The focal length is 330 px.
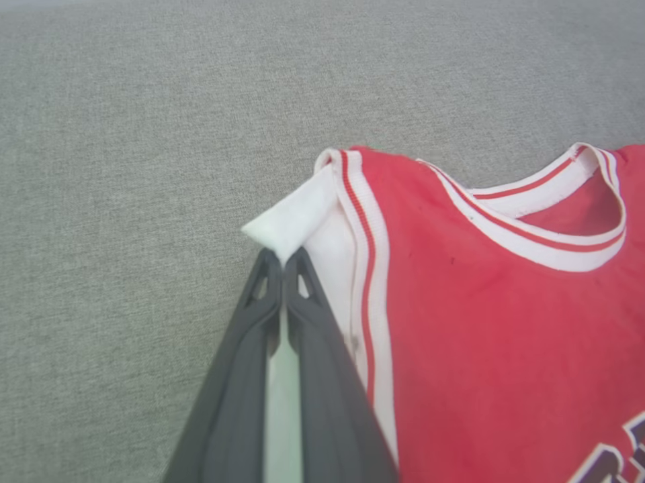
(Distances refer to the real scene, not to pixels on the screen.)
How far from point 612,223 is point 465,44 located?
173 mm

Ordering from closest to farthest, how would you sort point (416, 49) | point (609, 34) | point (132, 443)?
1. point (132, 443)
2. point (416, 49)
3. point (609, 34)

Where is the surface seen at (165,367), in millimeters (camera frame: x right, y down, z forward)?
(-71, 58, 146)

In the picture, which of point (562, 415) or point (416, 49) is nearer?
point (562, 415)

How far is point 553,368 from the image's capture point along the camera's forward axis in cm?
17.0

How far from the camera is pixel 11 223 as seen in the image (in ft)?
0.514

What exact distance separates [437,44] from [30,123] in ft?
0.969

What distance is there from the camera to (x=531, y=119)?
24.3 cm

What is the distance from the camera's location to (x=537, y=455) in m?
0.152

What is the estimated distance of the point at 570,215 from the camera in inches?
8.47

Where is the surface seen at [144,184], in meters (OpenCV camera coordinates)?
(-0.099, -0.032, 0.176)

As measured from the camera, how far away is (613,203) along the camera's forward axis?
0.220 metres

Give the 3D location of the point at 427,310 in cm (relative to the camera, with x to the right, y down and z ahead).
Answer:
(5.1, 3.4, 16.7)

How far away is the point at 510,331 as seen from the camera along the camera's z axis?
0.174 m

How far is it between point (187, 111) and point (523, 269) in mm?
218

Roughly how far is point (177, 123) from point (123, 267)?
95 millimetres

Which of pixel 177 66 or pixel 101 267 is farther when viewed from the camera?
pixel 177 66

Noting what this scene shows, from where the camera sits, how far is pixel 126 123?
0.190 meters

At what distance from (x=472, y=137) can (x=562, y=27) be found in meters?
0.200

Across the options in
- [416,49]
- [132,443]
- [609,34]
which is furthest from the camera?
[609,34]

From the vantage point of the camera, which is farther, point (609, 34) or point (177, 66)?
point (609, 34)

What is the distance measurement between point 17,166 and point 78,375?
125 mm

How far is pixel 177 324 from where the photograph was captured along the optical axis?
0.153m
